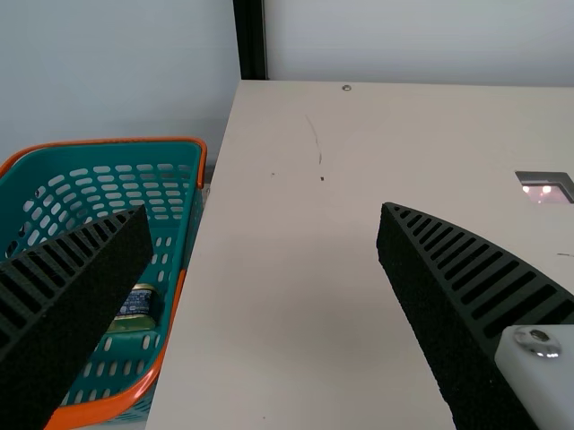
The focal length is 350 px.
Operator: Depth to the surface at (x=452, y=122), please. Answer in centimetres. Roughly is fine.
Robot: 48
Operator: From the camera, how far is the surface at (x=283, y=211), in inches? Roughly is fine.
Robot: 15
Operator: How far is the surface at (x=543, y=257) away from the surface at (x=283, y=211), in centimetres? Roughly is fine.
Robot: 26
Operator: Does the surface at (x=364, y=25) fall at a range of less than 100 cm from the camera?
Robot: Yes.
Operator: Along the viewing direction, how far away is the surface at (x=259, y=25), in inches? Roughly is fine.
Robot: 19
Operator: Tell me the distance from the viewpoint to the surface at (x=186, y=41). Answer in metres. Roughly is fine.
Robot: 0.55
